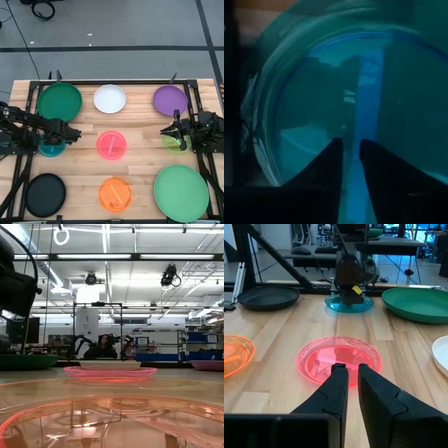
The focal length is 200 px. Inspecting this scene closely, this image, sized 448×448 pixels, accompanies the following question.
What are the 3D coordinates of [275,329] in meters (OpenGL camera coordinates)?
(-0.151, 0.015, -0.500)

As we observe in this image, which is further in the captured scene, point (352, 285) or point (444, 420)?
point (352, 285)

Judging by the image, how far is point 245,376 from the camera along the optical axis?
0.350 metres

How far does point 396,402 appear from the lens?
66 mm

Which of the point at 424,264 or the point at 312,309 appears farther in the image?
the point at 424,264

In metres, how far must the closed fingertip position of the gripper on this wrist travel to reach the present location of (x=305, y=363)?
0.286

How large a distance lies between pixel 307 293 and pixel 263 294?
0.509ft

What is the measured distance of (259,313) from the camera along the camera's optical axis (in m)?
0.586

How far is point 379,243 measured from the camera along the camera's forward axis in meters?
1.113

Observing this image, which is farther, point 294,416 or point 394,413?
point 394,413

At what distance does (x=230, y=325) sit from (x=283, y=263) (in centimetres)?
30.4

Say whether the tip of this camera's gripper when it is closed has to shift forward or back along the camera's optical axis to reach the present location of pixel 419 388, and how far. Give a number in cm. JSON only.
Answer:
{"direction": "forward", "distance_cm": 22.2}

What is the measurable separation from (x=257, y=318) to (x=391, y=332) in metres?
0.365

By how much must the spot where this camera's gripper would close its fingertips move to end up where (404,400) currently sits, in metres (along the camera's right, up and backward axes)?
(0.013, -0.002, 0.042)

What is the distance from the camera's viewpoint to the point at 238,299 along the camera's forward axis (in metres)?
0.631

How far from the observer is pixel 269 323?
53.4 cm

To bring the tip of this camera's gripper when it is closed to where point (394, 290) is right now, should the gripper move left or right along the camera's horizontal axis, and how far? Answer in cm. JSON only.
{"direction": "right", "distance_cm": 19.2}

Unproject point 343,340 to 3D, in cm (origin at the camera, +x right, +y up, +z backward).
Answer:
(1.7, -1.1, -45.7)

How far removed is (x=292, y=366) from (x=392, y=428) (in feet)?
1.086

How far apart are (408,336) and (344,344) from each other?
16.0 cm

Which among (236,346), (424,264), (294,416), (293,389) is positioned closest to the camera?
(294,416)

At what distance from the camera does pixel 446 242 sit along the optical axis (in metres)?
4.598

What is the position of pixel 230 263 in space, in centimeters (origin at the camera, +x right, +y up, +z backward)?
(-270.8, 187.6, -513.1)

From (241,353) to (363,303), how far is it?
0.384m

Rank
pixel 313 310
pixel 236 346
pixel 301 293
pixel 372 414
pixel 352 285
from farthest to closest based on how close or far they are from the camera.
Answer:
pixel 301 293 > pixel 313 310 > pixel 352 285 > pixel 236 346 > pixel 372 414

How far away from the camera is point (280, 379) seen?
34.3cm

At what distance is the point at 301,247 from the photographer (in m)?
1.180
